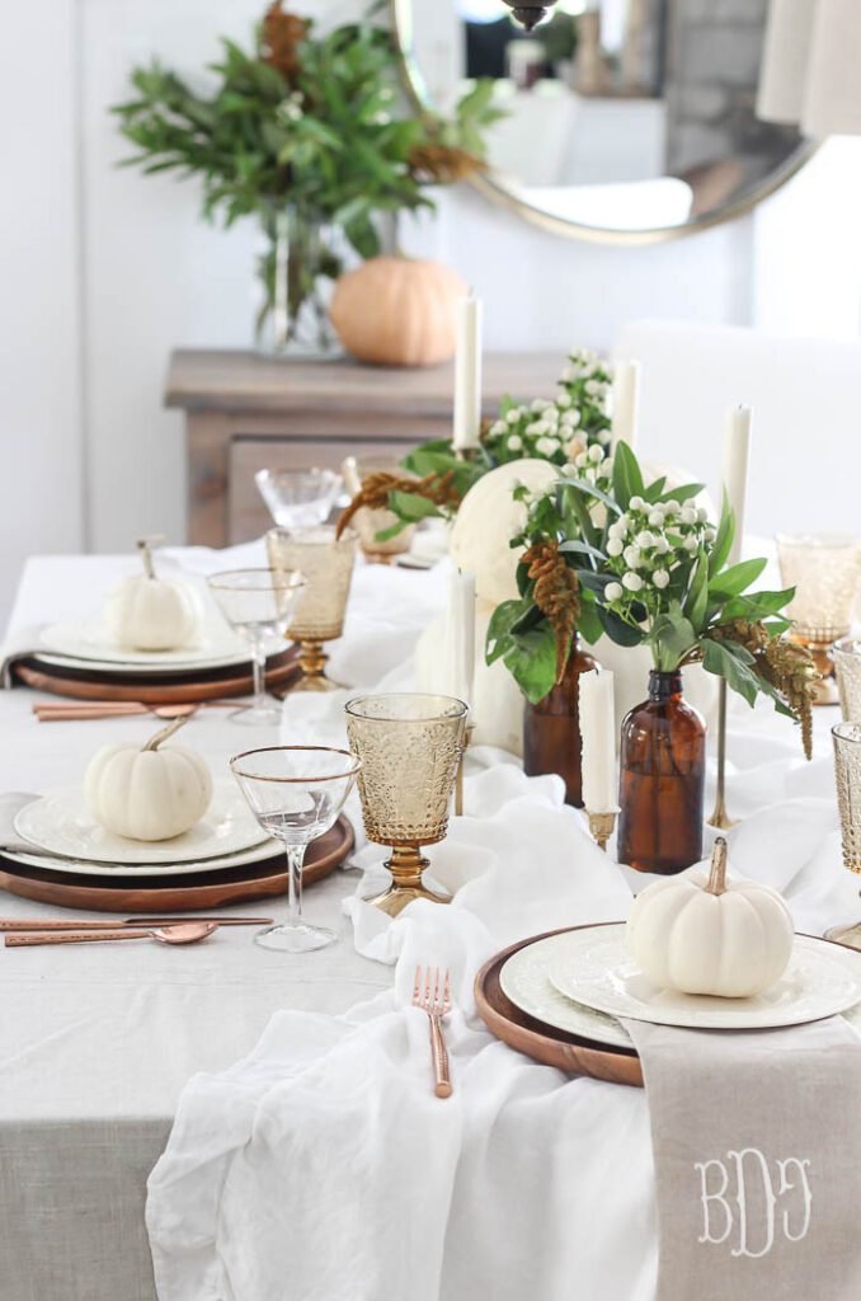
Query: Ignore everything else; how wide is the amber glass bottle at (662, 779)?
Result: Roughly 0.07 m.
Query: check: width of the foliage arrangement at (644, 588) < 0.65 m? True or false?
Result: True
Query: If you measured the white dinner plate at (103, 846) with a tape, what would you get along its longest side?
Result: Somewhere around 0.22 m.
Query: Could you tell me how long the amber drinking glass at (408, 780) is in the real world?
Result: Roughly 0.17 m at its longest.
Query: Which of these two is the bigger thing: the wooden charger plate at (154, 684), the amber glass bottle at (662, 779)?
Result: The wooden charger plate is the bigger object.
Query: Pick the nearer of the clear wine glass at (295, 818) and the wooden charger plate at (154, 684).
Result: The clear wine glass is nearer the lens.
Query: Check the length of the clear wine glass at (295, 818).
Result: Estimated 0.16 m.
